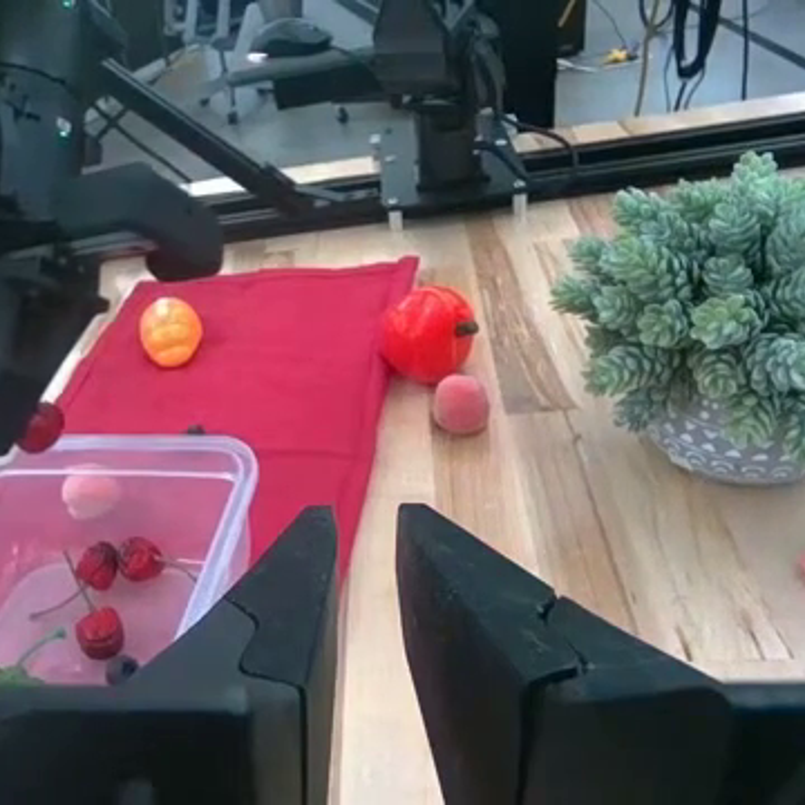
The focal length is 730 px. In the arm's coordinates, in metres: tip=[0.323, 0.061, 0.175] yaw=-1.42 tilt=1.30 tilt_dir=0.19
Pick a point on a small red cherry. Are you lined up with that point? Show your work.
Small red cherry: at (41, 425)
Spot straight below the gripper: below the image
Gap right in the image ≈ -0.136 m
Gap up in the image ≈ 0.170 m
Image right, in the arm's axes = (cos(yaw), sin(yaw)) = (cos(-1.42), sin(-1.42)) = (0.150, -0.989)
Image up, in the arm's axes = (-sin(yaw), cos(yaw)) = (0.989, 0.150)
Move = gap right * image right + gap up * image up = -0.136 * (0.150, -0.989) + 0.170 * (0.989, 0.150) = (0.148, 0.160) m
Goal = tip + move = (0.323, 0.061) + (0.148, 0.160) = (0.471, 0.221) m
Distance to move = sqrt(0.148^2 + 0.160^2) = 0.218 m
Lined up (within 0.02 m)? 0.218 >= 0.02, so no
